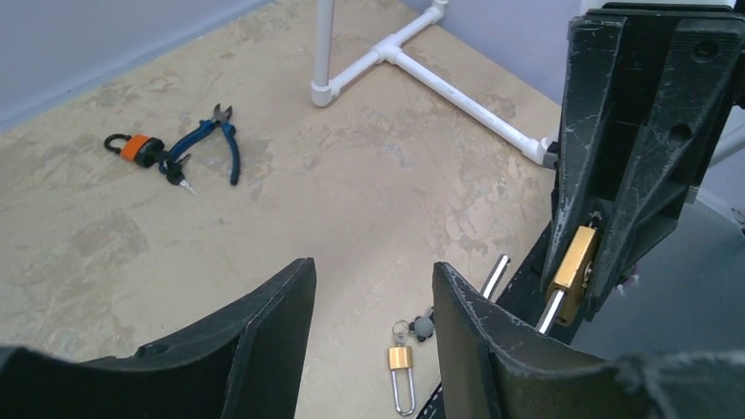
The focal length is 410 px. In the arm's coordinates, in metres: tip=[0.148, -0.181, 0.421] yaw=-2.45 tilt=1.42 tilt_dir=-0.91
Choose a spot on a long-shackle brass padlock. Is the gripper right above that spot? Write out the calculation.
Long-shackle brass padlock: at (401, 358)
Going straight down, the gripper lands at: (332, 406)
Error right in the picture ≈ 0.083 m
Error up in the picture ≈ 0.057 m
Picture right, in the arm's axes = (cos(yaw), sin(yaw)) = (cos(-2.45), sin(-2.45)) = (-0.770, -0.638)
Picture up, in the arm's axes = (-sin(yaw), cos(yaw)) = (0.638, -0.770)
Move = error right × picture right + error up × picture up = 0.083 × (-0.770, -0.638) + 0.057 × (0.638, -0.770) = (-0.028, -0.097) m
Goal = tip + move = (0.148, -0.181) + (-0.028, -0.097) = (0.120, -0.278) m
Length of the move = √((-0.028)² + (-0.097)²) = 0.101 m
Lined up (within 0.02 m)? 0.101 ≥ 0.02, so no
